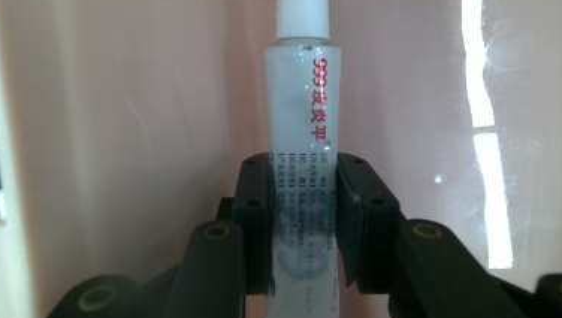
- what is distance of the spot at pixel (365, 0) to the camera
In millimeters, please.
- 144 millimeters
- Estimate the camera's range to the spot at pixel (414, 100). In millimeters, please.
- 143 millimeters
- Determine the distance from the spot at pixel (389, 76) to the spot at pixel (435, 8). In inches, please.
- 1.3 inches
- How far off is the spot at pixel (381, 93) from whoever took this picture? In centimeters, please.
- 14.7 centimeters
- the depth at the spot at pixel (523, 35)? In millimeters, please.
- 128 millimeters
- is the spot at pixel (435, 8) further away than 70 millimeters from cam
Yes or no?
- Yes
